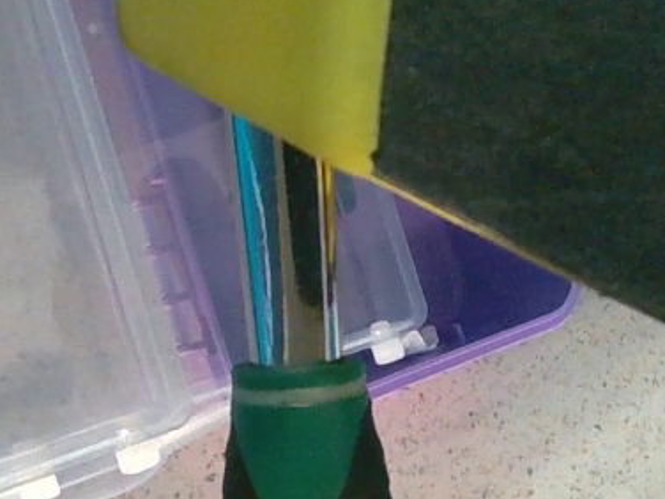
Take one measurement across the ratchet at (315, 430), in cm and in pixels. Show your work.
Actual span ≈ 1.6 cm
Edges: (232, 430), (375, 430)
Apparent span = 375 - 232 = 143 px
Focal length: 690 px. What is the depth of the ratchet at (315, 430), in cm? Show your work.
Distance from the camera = focal length · actual span / apparent span = 690 · 1.6 / 143 = 7.7 cm
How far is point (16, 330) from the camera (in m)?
0.25
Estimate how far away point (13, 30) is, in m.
0.26
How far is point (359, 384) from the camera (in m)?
0.08
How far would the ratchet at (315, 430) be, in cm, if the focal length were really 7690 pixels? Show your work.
Distance from the camera = focal length · actual span / apparent span = 7690 · 1.6 / 143 = 86.0 cm
